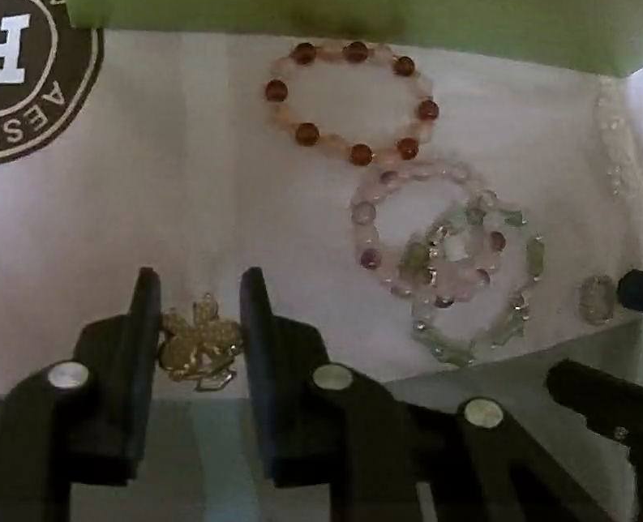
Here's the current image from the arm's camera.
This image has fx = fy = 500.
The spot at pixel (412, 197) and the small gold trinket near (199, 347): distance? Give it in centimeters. 9.1 centimeters
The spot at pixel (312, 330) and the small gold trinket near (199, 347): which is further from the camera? the small gold trinket near (199, 347)
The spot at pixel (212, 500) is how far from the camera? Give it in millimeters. 142 millimeters
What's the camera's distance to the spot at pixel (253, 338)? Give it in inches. 3.9 inches
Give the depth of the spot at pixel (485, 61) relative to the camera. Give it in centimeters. 19.4 centimeters
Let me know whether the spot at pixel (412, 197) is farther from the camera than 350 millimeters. no
